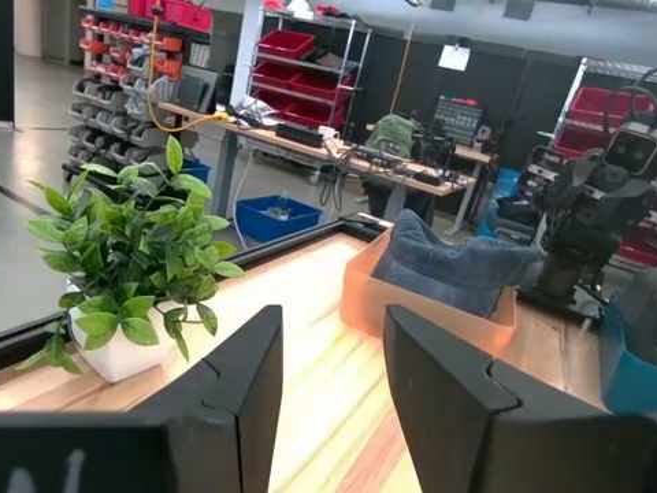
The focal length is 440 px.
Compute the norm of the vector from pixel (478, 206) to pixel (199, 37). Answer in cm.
about 314.6 centimetres
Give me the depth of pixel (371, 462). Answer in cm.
about 32.5 centimetres
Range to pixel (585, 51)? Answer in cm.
about 435.1 centimetres
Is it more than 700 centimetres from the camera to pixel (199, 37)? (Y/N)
N
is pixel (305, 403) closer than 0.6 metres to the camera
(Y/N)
Y
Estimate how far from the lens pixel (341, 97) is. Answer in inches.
about 200.3 inches
